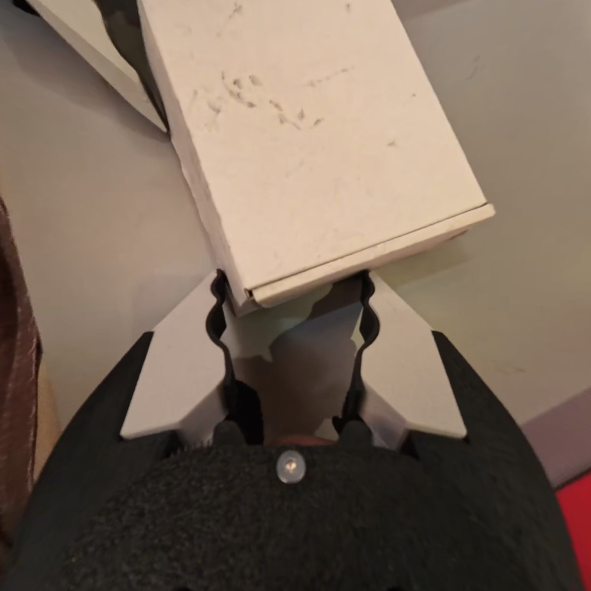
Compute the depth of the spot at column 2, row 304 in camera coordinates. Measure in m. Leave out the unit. 0.199
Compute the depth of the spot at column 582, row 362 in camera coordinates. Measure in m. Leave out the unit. 0.146
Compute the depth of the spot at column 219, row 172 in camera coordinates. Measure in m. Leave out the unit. 0.101
